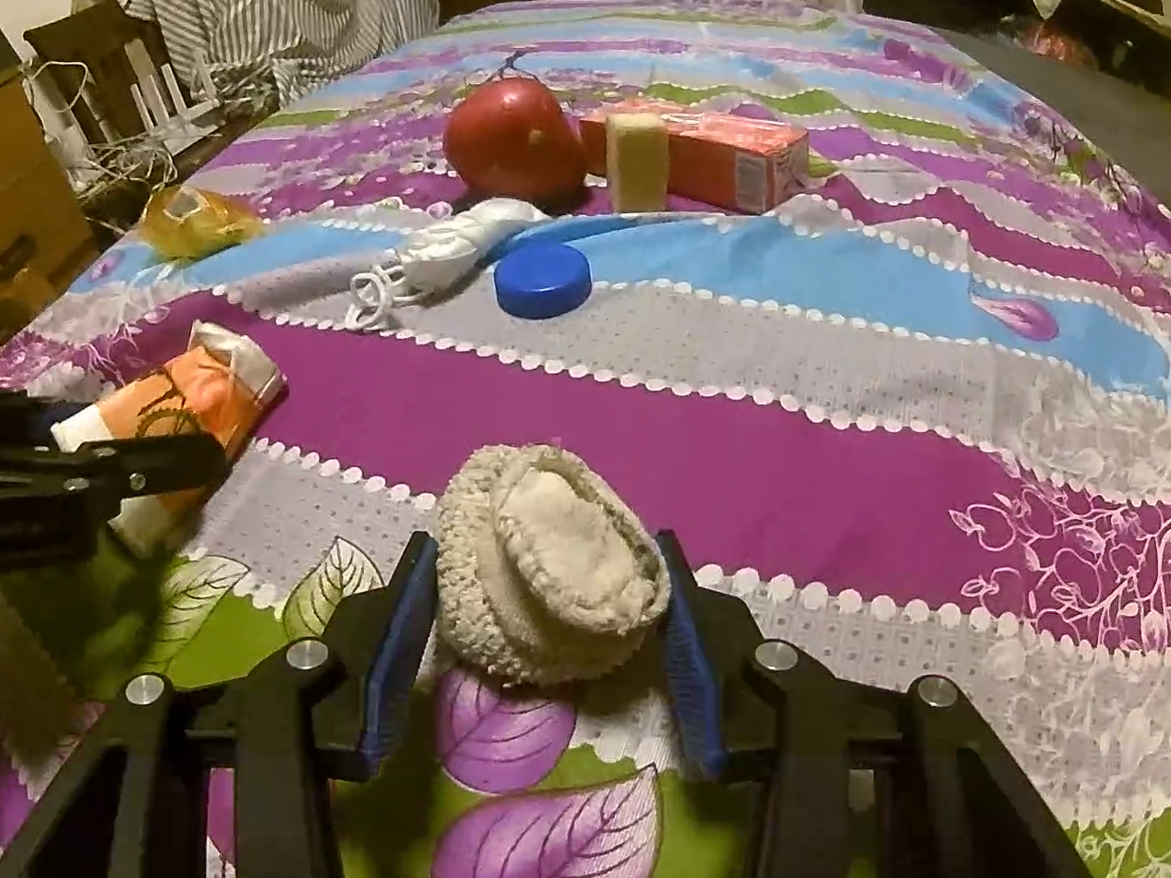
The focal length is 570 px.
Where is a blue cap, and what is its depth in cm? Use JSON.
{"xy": [540, 279], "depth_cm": 21.4}
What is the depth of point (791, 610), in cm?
11.6
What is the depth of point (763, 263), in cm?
21.9
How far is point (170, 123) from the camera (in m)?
1.023
